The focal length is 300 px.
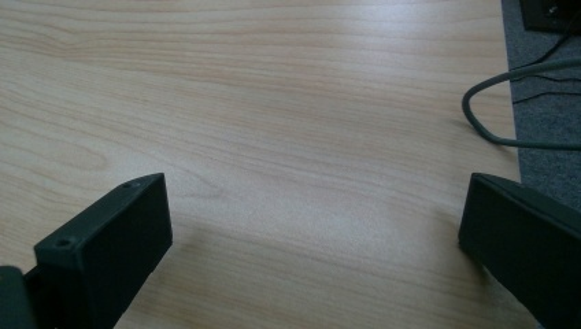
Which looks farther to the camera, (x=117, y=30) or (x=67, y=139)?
(x=117, y=30)

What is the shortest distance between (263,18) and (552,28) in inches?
49.68

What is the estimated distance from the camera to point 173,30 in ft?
0.498

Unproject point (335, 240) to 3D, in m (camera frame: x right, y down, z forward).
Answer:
(0.015, 0.025, 0.098)

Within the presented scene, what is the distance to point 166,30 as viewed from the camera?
152mm

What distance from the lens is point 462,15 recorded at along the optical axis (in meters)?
0.145

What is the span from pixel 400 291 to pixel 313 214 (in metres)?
0.036

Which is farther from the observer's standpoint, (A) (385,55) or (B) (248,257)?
(A) (385,55)

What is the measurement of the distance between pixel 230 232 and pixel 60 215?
6.2 cm

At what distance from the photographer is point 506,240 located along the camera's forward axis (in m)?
0.069

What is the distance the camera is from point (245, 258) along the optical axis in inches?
3.79

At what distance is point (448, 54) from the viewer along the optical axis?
5.28 inches

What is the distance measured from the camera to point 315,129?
119mm

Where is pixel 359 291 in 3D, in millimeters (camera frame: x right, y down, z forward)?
(21, 39, 90)

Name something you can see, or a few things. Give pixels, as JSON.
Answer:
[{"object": "grey cable", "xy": [466, 102]}]

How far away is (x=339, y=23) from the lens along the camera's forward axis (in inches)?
5.81

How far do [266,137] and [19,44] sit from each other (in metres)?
0.144

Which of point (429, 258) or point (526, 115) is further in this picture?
point (526, 115)
